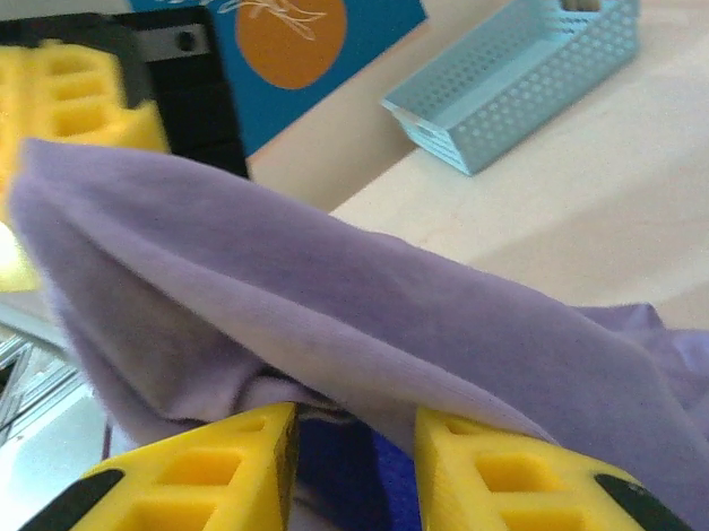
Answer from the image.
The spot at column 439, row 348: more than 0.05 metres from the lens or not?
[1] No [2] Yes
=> 2
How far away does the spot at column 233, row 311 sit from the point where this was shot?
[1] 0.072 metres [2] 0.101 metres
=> 1
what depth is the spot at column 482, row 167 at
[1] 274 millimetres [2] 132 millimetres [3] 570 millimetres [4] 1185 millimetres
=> 3
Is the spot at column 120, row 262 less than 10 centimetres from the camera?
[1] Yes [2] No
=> 1
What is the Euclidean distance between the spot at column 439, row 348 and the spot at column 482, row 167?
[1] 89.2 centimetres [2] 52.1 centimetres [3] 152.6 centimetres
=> 2
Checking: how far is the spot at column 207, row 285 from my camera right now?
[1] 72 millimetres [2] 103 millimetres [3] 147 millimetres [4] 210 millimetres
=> 1
